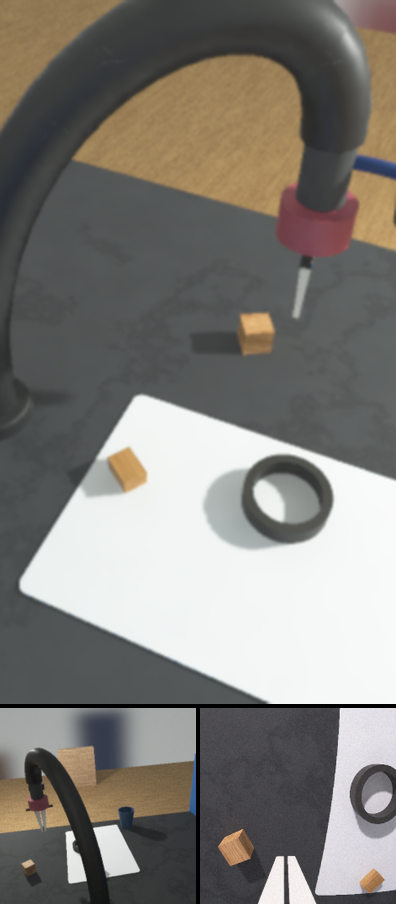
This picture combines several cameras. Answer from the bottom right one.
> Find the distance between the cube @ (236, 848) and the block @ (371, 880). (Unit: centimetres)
26.2 centimetres
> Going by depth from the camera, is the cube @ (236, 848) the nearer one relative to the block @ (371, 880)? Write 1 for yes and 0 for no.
1
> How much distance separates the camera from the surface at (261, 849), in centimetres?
31.1 centimetres
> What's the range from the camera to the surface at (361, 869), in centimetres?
33.5 centimetres
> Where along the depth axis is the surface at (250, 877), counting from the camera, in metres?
0.324 metres
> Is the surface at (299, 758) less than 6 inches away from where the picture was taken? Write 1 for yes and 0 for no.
0
